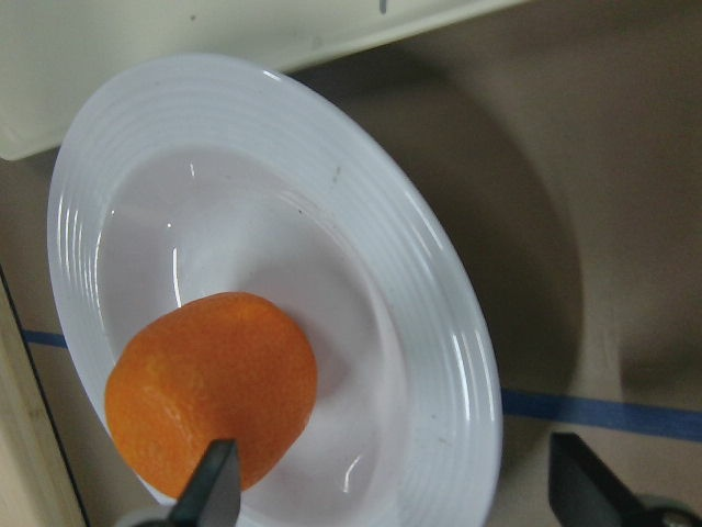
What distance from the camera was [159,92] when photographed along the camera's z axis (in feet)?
0.573

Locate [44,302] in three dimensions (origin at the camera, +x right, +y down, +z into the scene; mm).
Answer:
(-206, 26, 340)

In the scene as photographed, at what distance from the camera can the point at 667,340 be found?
143mm

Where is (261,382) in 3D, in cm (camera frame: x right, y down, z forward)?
(-3.2, 4.1, 17.8)

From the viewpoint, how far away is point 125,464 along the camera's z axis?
35.3 cm

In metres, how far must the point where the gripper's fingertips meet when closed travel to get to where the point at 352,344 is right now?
0.048

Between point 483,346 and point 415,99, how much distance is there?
7.9cm

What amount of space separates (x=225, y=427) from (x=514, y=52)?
14.3cm

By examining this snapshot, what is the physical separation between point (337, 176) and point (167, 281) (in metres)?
0.128

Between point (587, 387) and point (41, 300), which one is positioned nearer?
point (587, 387)

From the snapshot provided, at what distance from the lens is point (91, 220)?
0.223 meters

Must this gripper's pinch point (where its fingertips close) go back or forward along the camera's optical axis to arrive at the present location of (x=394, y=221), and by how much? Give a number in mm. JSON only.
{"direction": "back", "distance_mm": 20}

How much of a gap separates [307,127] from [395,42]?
42 millimetres

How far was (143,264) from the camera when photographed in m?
0.234

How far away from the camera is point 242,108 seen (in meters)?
0.158

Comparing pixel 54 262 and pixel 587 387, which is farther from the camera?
pixel 54 262

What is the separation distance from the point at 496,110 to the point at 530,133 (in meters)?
0.012

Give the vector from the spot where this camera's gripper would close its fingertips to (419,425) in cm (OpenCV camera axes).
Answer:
(0.9, -0.6, 0.3)

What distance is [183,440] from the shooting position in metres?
0.162

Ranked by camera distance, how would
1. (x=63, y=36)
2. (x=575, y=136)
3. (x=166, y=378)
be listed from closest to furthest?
1. (x=575, y=136)
2. (x=166, y=378)
3. (x=63, y=36)

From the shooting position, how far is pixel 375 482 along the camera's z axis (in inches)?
7.64

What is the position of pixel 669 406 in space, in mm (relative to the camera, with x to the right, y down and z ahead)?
(92, 42, 148)

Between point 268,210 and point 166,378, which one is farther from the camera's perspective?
point 268,210

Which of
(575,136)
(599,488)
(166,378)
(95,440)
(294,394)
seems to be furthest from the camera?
(95,440)

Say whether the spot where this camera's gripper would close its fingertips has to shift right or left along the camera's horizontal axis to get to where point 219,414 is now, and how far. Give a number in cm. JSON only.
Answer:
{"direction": "left", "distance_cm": 5.5}

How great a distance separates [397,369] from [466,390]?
0.104 ft

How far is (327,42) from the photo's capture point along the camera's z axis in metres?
0.168
